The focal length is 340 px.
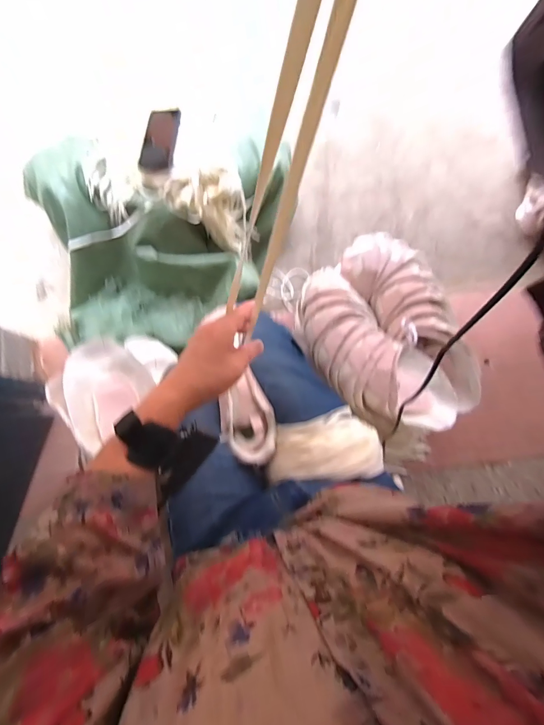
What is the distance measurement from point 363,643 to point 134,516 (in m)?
0.19

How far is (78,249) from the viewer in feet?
2.77

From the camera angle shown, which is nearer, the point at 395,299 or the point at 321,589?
the point at 321,589

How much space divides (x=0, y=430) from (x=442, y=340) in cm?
102.5

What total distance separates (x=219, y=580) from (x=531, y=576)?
0.719ft

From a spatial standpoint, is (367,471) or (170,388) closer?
(170,388)

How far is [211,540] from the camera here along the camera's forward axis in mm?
464

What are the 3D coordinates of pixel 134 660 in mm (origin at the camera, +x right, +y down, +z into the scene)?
(-94, 202, 236)

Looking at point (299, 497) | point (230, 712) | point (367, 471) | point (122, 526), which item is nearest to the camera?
point (230, 712)

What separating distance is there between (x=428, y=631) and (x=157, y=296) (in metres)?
0.97

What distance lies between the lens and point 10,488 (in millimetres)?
757

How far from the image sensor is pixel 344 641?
211 mm

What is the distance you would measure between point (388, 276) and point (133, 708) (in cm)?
80.6

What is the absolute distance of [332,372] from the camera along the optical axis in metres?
0.77

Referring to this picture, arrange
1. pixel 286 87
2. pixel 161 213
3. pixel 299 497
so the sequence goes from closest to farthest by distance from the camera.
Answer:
pixel 286 87, pixel 299 497, pixel 161 213

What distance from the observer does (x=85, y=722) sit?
0.616 ft

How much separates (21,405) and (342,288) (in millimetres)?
849

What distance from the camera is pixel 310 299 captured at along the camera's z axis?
79.5cm

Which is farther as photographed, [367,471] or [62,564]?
[367,471]

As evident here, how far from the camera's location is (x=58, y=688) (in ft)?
0.65

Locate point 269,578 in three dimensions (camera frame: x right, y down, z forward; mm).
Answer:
(-3, 170, 274)

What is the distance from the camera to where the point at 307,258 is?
1.09m

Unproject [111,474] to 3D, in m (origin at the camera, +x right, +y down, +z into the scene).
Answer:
(-0.126, 0.087, 0.263)
